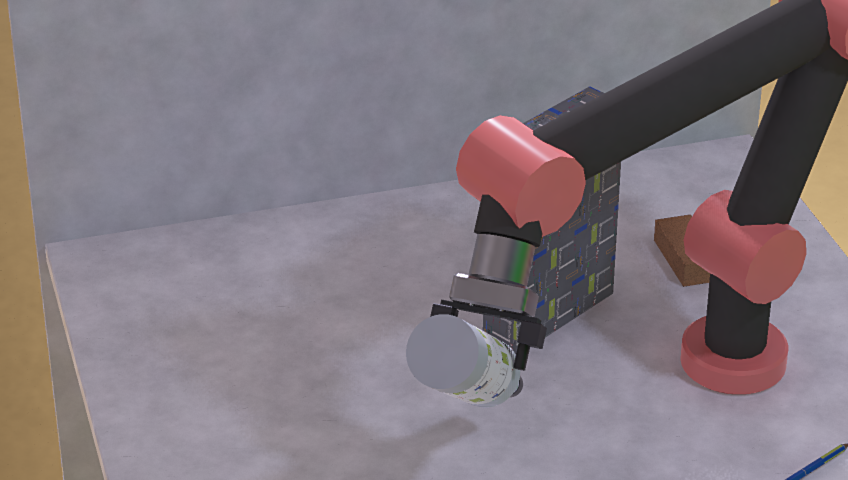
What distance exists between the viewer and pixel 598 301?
2.76 metres

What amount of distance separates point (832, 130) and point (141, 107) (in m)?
2.08

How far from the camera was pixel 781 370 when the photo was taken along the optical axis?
2615 mm

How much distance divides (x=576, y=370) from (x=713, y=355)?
0.17 meters

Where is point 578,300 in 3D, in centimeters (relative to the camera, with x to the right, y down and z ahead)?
(19.1, 7.5, 272.1)

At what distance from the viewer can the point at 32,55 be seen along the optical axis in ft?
8.91

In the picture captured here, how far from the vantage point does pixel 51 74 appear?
2736 millimetres

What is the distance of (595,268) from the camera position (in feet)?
8.93

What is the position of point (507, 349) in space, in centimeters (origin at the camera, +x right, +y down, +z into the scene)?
(8.9, 11.7, 236.0)

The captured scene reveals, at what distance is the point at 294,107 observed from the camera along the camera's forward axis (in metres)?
2.86

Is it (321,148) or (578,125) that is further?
(321,148)

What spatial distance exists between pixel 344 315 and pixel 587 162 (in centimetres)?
49.0

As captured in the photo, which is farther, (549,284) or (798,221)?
(798,221)

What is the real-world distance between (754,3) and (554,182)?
74.9 cm

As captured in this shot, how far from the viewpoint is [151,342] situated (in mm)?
2690

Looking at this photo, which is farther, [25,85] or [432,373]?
[25,85]

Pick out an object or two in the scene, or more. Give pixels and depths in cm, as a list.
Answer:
- bottle (462, 361): 221.5 cm

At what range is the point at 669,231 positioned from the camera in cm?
283.3
